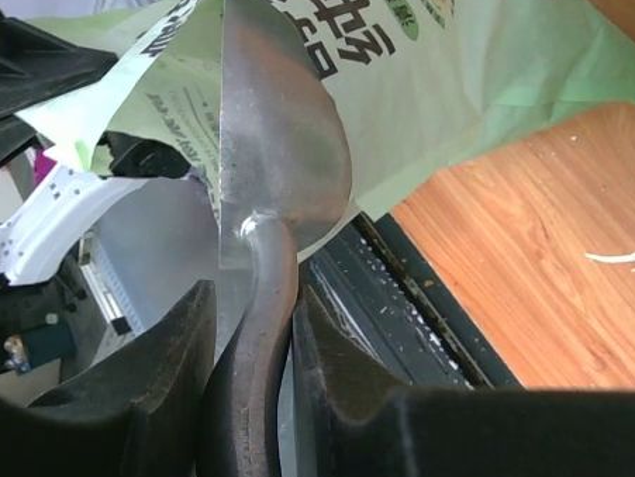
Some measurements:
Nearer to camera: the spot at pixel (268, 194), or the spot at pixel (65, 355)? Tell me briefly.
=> Pretty sure it's the spot at pixel (268, 194).
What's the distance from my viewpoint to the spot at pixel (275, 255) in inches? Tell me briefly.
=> Looks like 5.3 inches.
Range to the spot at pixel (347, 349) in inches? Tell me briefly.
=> It's 3.8 inches away.
